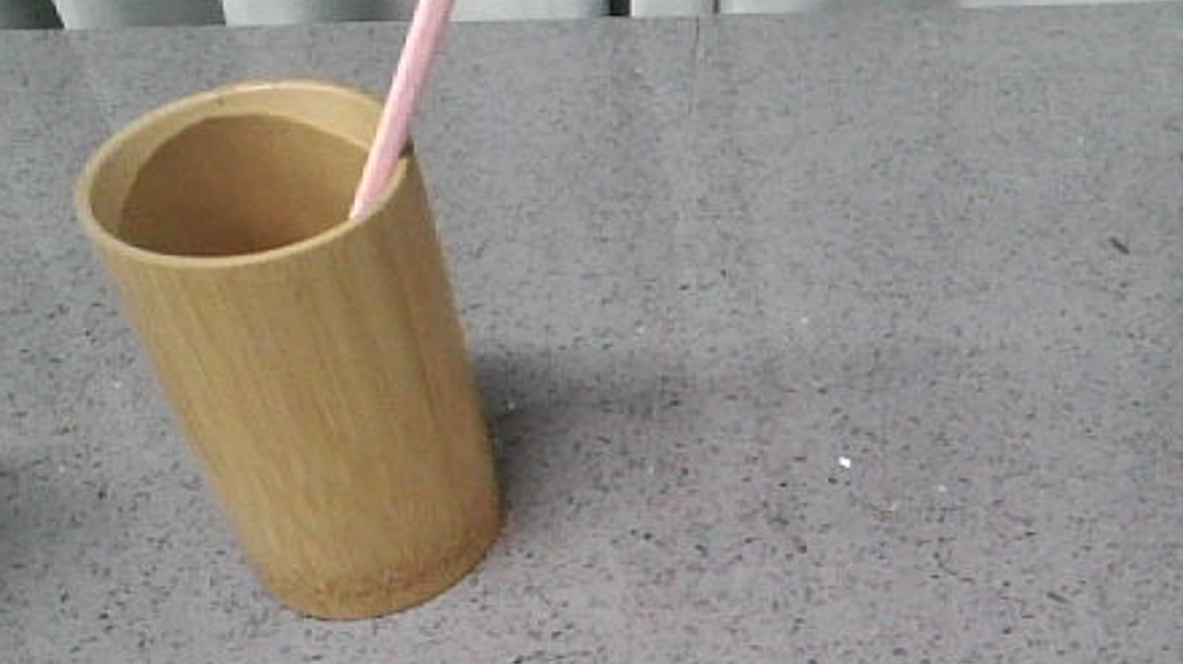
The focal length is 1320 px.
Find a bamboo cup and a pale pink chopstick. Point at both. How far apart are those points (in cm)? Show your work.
Bamboo cup: pixel (299, 332), depth ≈ 30.7 cm
Pale pink chopstick: pixel (393, 130), depth ≈ 31.0 cm
Gap across the image ≈ 5.2 cm
Depth gap = 31.0 - 30.7 = 0.3 cm
Straight-line distance = sqrt(gap across the image^2 + depth gap^2) = sqrt(5.2^2 + 0.3^2) = 5.2 cm
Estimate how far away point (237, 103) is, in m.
0.34
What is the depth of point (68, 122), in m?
0.59
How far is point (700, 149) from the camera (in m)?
0.55
